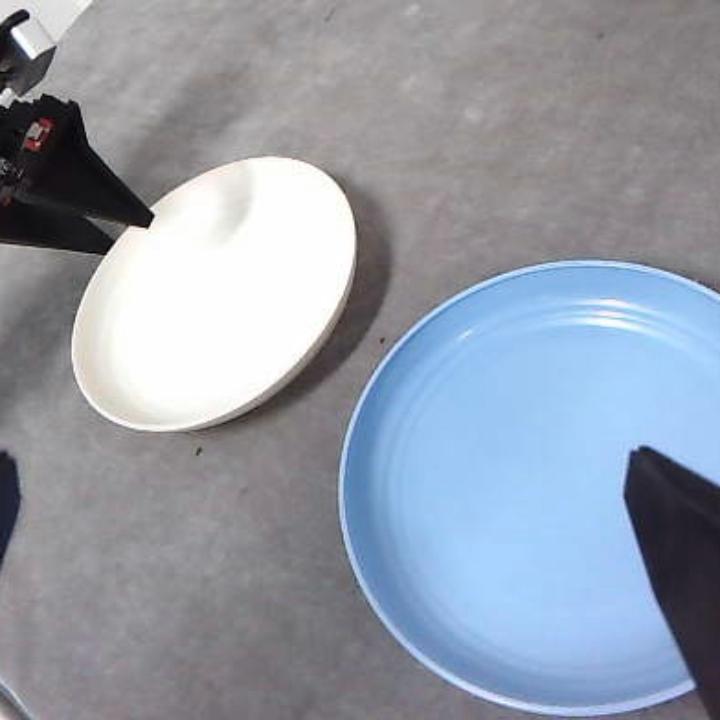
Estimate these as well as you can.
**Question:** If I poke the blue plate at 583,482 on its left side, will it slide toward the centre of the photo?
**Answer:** no

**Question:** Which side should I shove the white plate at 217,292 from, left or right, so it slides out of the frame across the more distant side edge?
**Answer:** left

